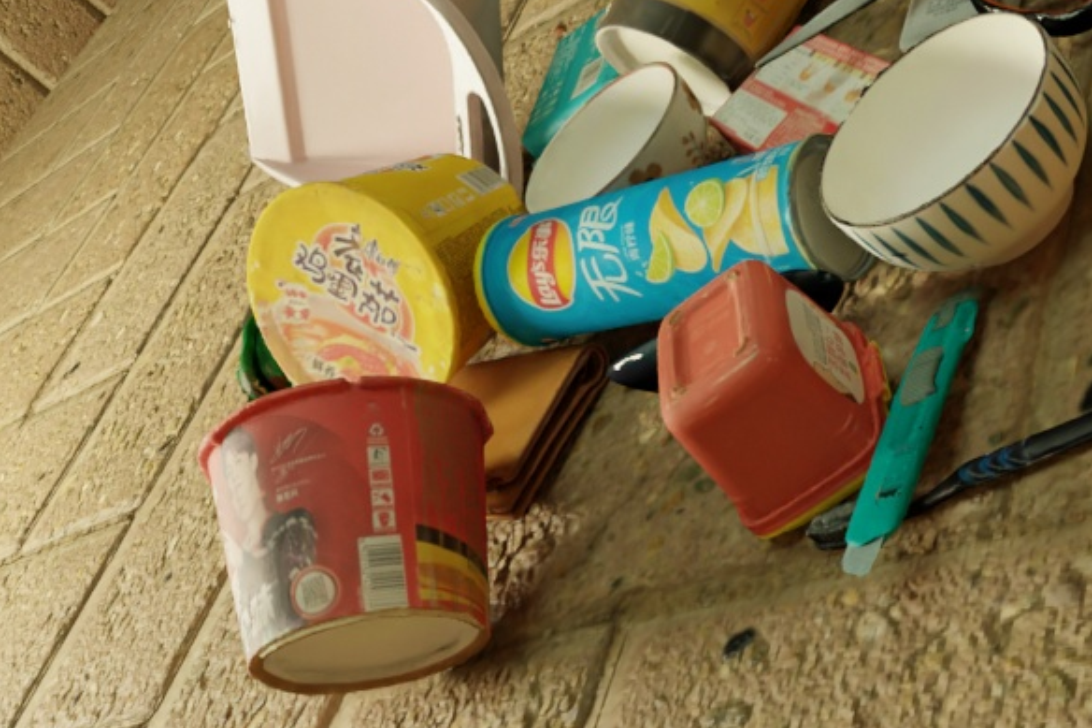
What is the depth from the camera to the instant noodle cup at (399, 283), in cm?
94.9
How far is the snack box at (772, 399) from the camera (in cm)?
70.1
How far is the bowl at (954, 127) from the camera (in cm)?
72.0
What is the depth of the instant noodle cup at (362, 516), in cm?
79.0
